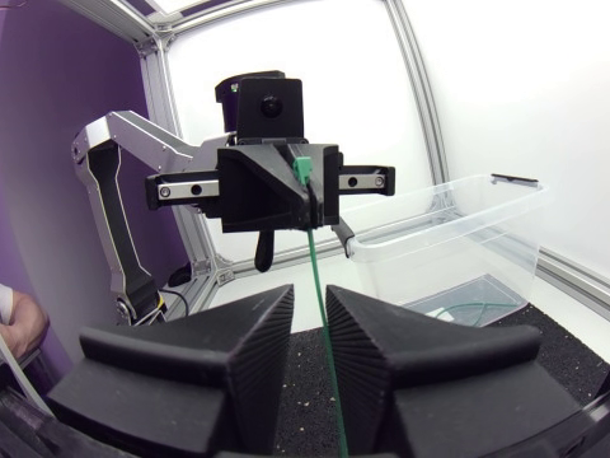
**Depth of the surface at column 534, row 205 from the viewer? Report lengths in metres.**
0.259 m.

**In the actual world, the surface at column 339, row 41 is how far from the surface at column 423, row 246? Report lengths in metres.**
0.703 m.

**Give the range difference of the surface at column 418, row 197 relative to the surface at column 450, row 303. Report lengths in metres.**
0.126 m.

